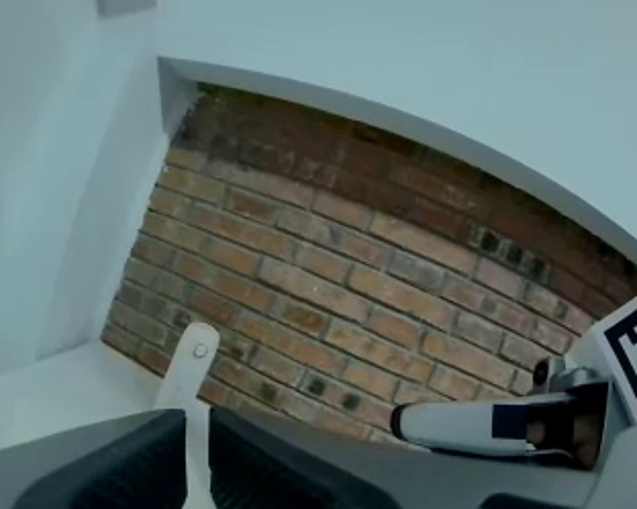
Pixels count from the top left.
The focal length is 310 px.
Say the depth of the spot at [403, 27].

Roughly 53.8 cm.

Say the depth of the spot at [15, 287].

Roughly 40.9 cm.

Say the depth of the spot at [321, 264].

Roughly 67.9 cm.

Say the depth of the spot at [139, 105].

Roughly 52.5 cm.

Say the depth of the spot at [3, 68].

Roughly 28.2 cm.

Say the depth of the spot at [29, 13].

Roughly 28.9 cm.

